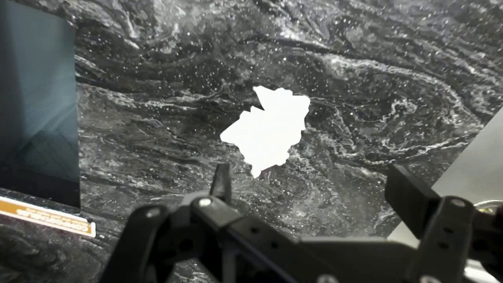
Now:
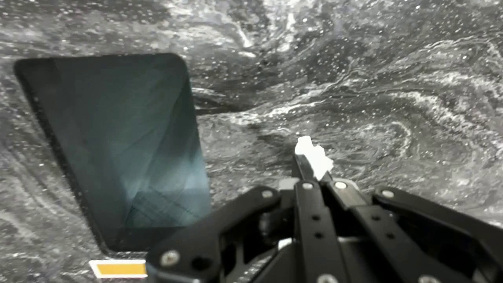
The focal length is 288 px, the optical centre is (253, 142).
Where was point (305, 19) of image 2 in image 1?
[188, 33]
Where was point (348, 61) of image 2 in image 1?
[221, 82]
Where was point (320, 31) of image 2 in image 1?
[201, 48]
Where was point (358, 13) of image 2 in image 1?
[235, 46]
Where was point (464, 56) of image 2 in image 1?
[316, 112]
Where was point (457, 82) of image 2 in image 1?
[307, 131]
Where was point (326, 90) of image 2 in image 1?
[199, 100]
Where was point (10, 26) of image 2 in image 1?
out of view
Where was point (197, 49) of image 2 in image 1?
[85, 22]
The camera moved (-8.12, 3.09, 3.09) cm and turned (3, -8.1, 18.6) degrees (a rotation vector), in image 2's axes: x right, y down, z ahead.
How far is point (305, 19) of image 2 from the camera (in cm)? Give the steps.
Match in image 1: (188, 33)
Lens distortion: small
Corrected for the turn = (188, 33) rotated by (-3, 8.1, -18.6) degrees = (202, 71)
Shift in x = 202 − 305 = -103 px
Pixels from centre = 202 − 253 = -51 px
Depth = (focal length × move right − pixels from centre × move ahead) ÷ shift = (288 × (-8.12) − (-51) × 3.09) ÷ (-103) = (-2338.56 − (-157.59)) ÷ (-103) = -2180.97 ÷ (-103) = 21.2 cm
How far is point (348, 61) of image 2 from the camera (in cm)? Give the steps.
Match in image 1: (221, 82)
Lens distortion: small
Corrected for the turn = (221, 82) rotated by (-3, 8.1, -18.6) degrees = (247, 104)
Shift in x = 247 − 348 = -101 px
Pixels from centre = 247 − 253 = -6 px
Depth = (focal length × move right − pixels from centre × move ahead) ÷ shift = (288 × (-8.12) − (-6) × 3.09) ÷ (-101) = (-2338.56 − (-18.54)) ÷ (-101) = -2320.02 ÷ (-101) = 23.0 cm
